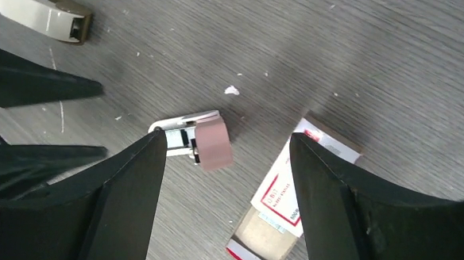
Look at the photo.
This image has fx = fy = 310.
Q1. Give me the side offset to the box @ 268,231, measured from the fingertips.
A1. 28 millimeters right

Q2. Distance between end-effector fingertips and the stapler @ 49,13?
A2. ~176 millimeters

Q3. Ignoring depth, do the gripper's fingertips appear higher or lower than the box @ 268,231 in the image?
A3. higher

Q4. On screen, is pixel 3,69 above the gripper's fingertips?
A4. yes

